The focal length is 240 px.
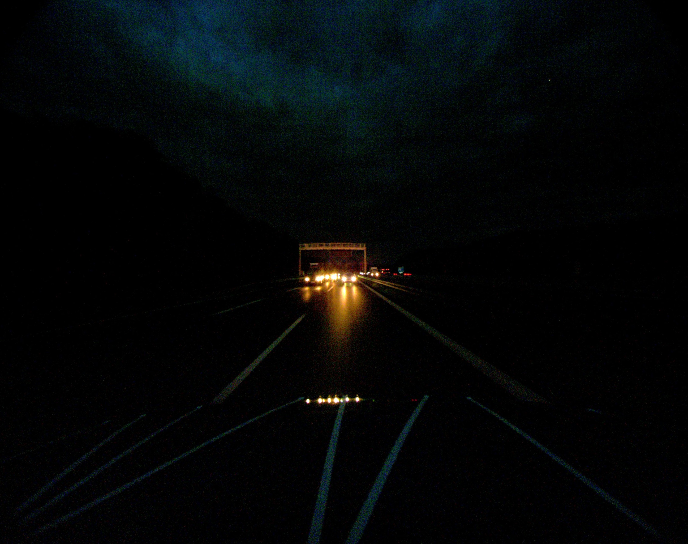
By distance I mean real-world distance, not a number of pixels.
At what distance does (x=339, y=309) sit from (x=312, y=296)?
6299 mm

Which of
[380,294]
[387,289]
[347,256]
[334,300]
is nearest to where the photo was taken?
[334,300]

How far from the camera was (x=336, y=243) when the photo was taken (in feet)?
198

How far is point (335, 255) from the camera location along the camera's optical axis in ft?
202

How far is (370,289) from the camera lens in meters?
21.3

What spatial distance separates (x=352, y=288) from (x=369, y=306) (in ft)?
41.5

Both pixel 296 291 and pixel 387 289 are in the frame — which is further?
pixel 296 291

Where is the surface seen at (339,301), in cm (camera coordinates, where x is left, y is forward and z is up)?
(32, 1384, -153)

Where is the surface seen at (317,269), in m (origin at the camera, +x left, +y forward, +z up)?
(3.68, 31.65, 0.71)

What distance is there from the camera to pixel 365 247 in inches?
2397

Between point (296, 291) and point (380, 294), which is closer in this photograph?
point (380, 294)

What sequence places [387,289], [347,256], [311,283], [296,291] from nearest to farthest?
[387,289] < [296,291] < [311,283] < [347,256]

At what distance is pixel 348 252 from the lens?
61548 mm

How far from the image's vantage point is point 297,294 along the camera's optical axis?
18836mm

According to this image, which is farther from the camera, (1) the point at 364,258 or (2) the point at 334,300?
(1) the point at 364,258

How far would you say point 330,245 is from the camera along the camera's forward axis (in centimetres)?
6034

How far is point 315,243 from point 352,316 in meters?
53.7

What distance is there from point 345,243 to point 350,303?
49319 mm

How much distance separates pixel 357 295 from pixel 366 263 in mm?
43661

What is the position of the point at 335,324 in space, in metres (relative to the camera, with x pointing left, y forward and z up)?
(0.30, 7.71, -1.60)

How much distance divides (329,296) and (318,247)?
44610 mm

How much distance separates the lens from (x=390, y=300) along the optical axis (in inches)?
525

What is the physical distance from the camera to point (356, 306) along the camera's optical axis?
11.4 meters
